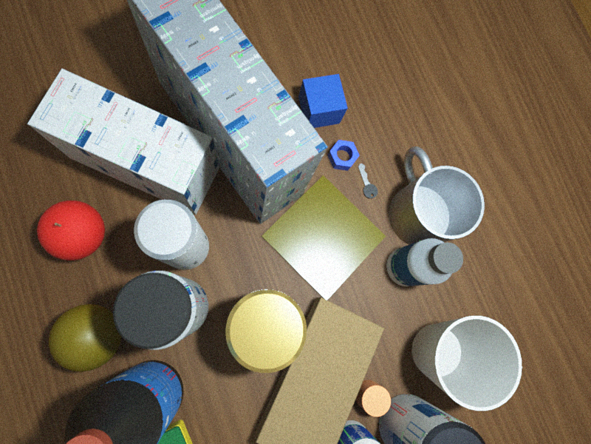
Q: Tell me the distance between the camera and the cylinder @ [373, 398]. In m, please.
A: About 0.458 meters.
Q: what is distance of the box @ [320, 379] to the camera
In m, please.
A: About 0.453 meters.
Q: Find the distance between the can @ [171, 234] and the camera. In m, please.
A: About 0.365 meters.
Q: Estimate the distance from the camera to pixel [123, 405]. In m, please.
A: About 0.319 meters.
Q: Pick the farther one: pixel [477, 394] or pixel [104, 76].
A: Pixel [104, 76].
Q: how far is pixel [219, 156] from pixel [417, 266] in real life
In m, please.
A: About 0.240 meters.
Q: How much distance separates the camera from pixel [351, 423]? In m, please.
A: About 0.470 meters.
